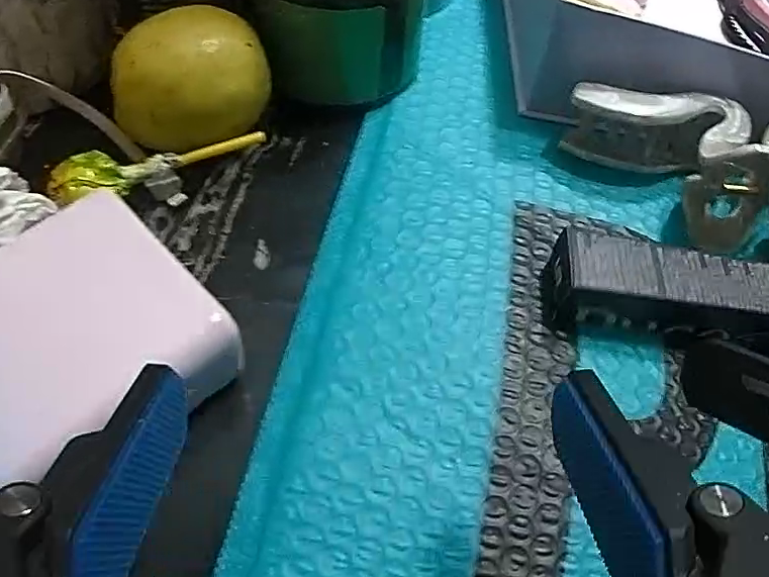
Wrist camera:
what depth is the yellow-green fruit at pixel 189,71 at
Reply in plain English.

In this image, the depth of the yellow-green fruit at pixel 189,71 is roughly 19.9 cm.

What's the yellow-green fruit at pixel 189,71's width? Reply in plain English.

The real-world width of the yellow-green fruit at pixel 189,71 is close to 5.5 cm.

